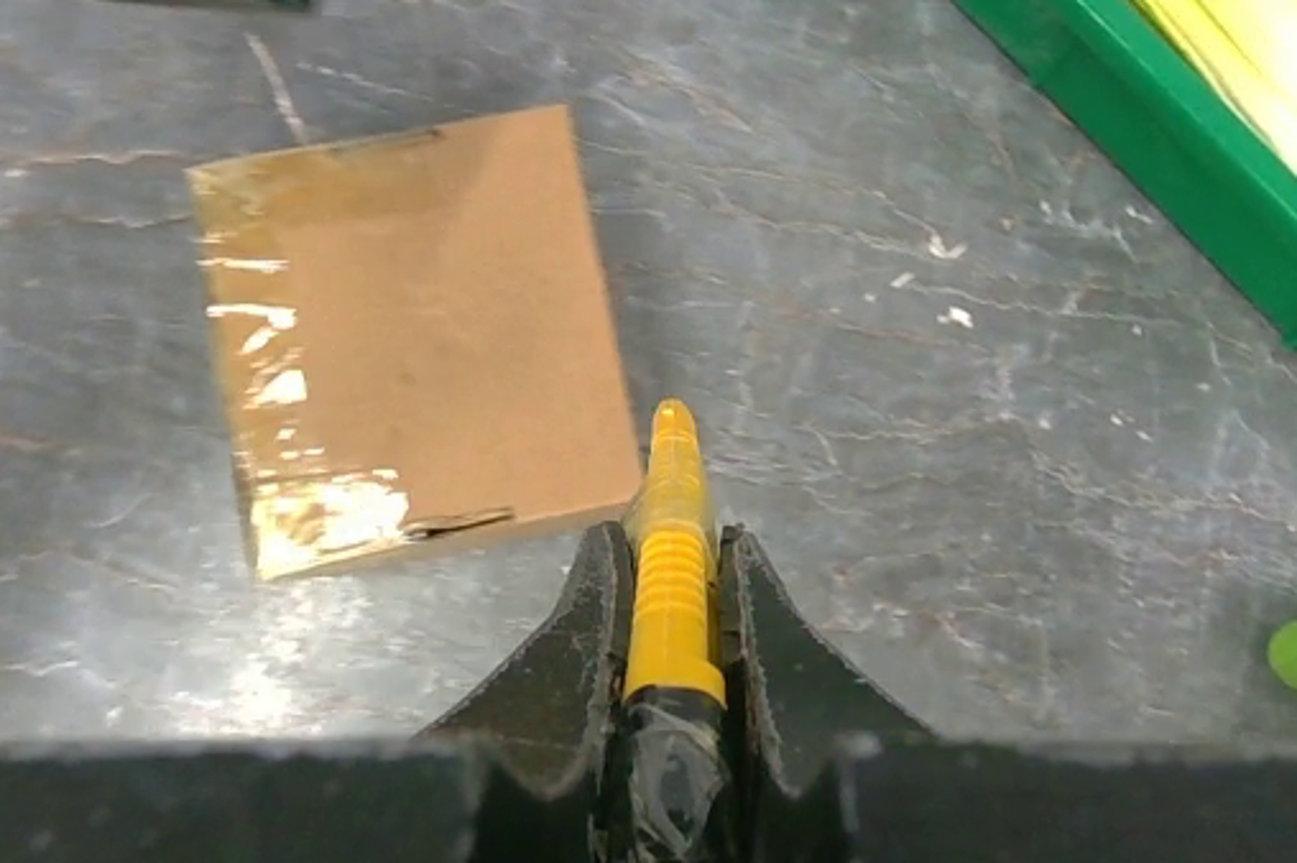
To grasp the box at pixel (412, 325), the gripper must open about 10.2 cm.
